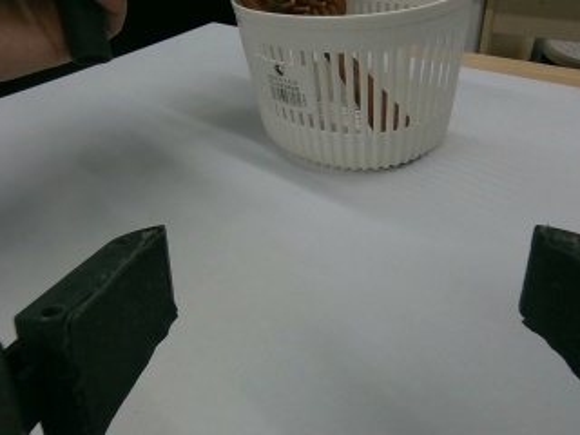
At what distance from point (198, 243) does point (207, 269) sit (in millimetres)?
23

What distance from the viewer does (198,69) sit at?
46.9 cm

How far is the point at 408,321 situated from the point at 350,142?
12.2 centimetres

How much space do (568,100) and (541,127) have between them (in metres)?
0.056

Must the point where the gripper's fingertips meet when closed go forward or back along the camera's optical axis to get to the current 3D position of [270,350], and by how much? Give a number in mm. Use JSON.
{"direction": "forward", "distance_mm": 64}

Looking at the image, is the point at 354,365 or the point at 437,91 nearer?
the point at 354,365

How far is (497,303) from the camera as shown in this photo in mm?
177

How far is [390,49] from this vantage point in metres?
0.211

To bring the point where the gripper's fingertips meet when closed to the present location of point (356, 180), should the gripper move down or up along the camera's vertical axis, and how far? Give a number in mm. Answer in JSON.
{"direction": "up", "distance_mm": 31}

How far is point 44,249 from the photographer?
252 millimetres

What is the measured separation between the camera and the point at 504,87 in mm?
341

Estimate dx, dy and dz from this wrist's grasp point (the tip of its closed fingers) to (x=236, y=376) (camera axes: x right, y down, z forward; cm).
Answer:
(-3.8, 6.1, 5.8)

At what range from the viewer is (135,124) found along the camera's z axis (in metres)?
0.374

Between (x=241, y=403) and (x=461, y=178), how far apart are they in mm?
188

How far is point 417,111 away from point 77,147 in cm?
28.7

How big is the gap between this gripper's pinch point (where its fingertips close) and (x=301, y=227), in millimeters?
124

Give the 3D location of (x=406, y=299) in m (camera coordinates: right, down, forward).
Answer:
(0.056, 0.040, 0.186)

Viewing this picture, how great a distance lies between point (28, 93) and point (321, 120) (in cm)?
40.9

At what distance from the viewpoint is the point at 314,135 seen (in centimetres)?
25.7

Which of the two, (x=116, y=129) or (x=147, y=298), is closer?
(x=147, y=298)

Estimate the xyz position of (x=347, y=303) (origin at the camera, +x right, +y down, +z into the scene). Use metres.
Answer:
(0.028, 0.042, 0.190)

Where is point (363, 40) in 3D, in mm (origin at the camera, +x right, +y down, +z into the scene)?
(39, -94, 207)

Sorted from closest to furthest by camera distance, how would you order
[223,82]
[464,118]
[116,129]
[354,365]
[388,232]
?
[354,365], [388,232], [464,118], [116,129], [223,82]

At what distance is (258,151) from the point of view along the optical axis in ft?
1.014

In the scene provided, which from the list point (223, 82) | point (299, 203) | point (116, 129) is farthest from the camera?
point (223, 82)

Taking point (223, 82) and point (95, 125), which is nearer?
point (95, 125)

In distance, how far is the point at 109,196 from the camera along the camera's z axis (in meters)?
0.287
